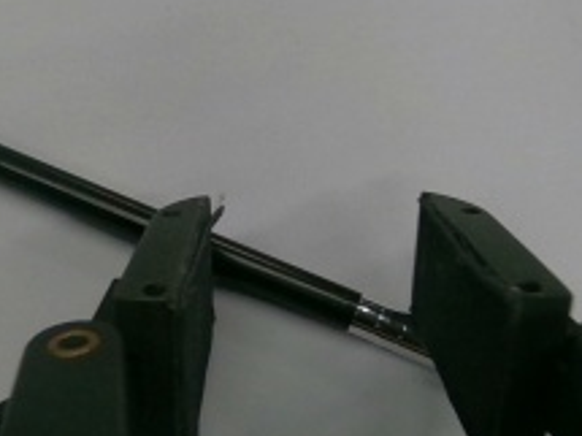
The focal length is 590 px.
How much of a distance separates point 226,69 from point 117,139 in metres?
0.030

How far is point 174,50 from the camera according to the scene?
5.26 inches

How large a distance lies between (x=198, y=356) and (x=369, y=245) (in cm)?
5.0

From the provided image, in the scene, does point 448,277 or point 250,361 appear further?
point 250,361

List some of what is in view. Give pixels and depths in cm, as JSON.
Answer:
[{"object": "slim black pen", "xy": [20, 163], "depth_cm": 11.3}]

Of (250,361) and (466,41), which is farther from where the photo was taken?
(466,41)

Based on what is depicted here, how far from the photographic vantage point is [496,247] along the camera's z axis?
0.079 metres

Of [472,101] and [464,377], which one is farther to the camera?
[472,101]

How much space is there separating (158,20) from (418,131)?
0.216 feet

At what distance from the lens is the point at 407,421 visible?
4.18 inches

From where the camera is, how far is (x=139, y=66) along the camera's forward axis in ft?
0.428

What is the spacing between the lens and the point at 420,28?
0.145 m

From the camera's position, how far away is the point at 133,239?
0.368 feet

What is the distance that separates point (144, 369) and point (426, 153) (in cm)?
8.4

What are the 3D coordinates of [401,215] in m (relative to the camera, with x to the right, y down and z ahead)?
(0.023, -0.001, 0.123)

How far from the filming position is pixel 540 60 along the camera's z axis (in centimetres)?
14.6

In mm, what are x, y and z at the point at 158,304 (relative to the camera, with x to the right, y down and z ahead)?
(-15, 10, 66)

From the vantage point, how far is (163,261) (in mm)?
75
